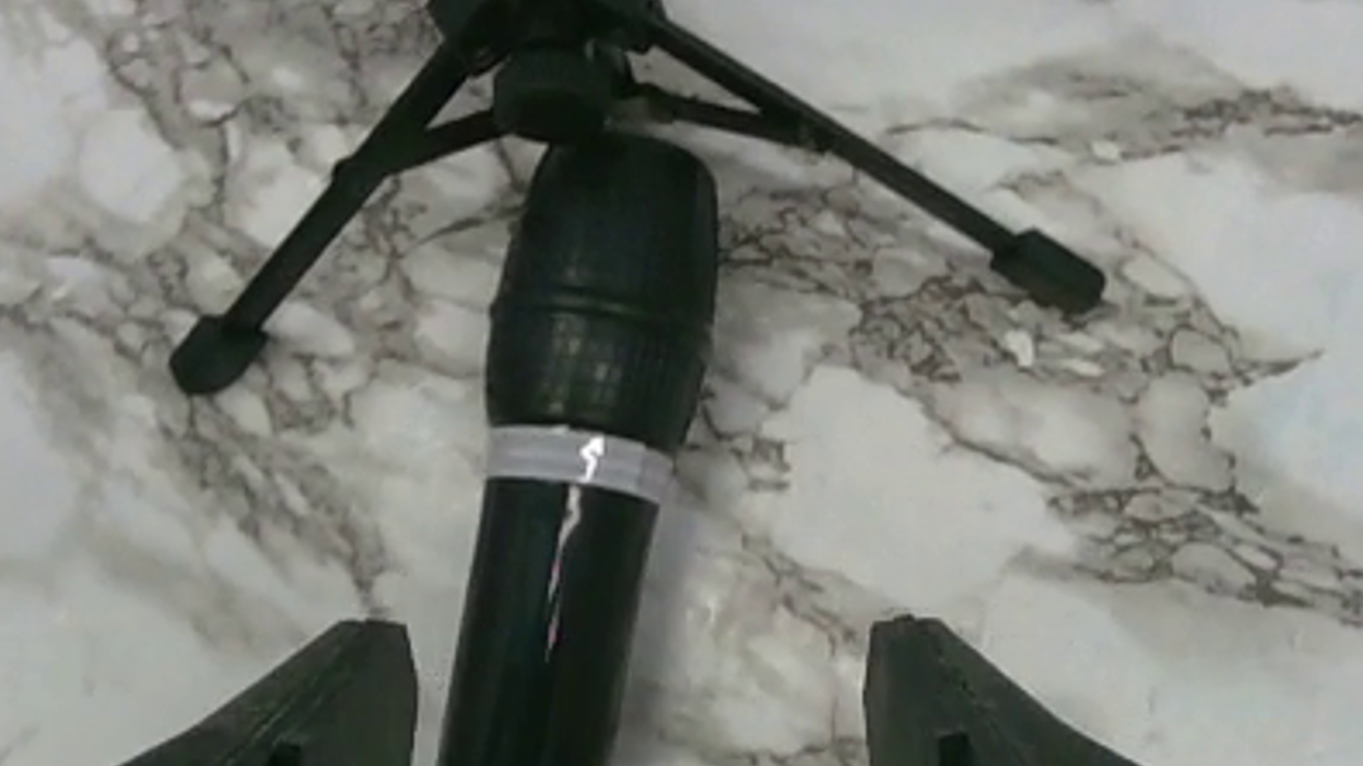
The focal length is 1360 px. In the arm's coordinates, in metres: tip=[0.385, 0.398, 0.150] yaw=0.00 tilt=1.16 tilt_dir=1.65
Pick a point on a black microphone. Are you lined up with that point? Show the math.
Black microphone: pixel (605, 305)
Spot straight below the gripper: (775, 751)
Offset right in the picture ≈ -0.025 m
Offset up in the picture ≈ 0.080 m
Picture right, in the arm's axes = (cos(yaw), sin(yaw)) = (cos(0.00), sin(0.00)) = (1.000, 0.000)
Picture up, in the arm's axes = (-sin(yaw), cos(yaw)) = (0.000, 1.000)
Move = offset right × picture right + offset up × picture up = -0.025 × (1.000, 0.000) + 0.080 × (0.000, 1.000) = (-0.025, 0.080) m
New position = tip + move = (0.385, 0.398) + (-0.025, 0.080) = (0.360, 0.478) m
Length of the move = √((-0.025)² + 0.080²) = 0.084 m
Lined up (within 0.02 m)? 0.084 ≥ 0.02, so no
